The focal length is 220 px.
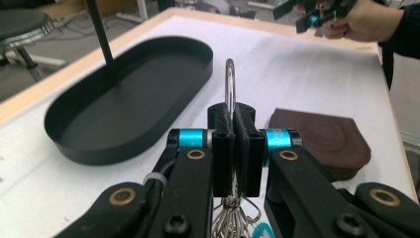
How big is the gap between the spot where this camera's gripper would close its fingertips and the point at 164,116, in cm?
17.2

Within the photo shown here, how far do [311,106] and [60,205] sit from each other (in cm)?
34.3

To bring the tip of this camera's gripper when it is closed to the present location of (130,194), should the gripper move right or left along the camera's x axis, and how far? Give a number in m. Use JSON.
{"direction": "left", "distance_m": 0.032}

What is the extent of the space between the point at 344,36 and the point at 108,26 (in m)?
2.218

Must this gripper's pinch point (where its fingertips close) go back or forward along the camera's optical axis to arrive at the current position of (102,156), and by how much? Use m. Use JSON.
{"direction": "forward", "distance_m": 0.122}

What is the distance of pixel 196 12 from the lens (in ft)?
2.095

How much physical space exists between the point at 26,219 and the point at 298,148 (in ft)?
0.847

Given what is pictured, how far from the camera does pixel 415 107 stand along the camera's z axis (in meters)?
1.463

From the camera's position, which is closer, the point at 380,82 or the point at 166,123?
the point at 166,123

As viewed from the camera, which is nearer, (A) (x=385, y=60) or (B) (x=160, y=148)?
(B) (x=160, y=148)

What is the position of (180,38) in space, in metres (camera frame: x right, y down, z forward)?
(-0.060, -0.159, 0.423)

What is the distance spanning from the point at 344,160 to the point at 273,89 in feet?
0.537

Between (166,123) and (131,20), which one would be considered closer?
(166,123)

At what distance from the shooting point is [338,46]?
1.562 feet

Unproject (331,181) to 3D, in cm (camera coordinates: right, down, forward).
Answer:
(3.5, 1.8, 6.2)

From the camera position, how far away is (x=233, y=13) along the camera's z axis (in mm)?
1917

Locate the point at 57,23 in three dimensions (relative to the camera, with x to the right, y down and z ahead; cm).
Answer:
(-151.5, -95.2, 212.1)

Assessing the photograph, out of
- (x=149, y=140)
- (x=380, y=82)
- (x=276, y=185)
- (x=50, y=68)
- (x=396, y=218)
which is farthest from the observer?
(x=50, y=68)

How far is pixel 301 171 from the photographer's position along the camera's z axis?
6.5 cm

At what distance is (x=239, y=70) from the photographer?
39.5 centimetres

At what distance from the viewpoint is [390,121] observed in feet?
1.012

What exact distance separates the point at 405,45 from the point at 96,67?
1.875 feet

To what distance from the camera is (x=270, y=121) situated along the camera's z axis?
27.4 cm

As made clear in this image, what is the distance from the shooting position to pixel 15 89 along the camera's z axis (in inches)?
53.62

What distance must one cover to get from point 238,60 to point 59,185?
0.348 metres

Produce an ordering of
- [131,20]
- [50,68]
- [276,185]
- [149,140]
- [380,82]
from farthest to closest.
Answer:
[131,20]
[50,68]
[380,82]
[149,140]
[276,185]

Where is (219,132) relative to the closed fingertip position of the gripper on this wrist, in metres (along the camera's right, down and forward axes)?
(-0.006, -0.002, -0.026)
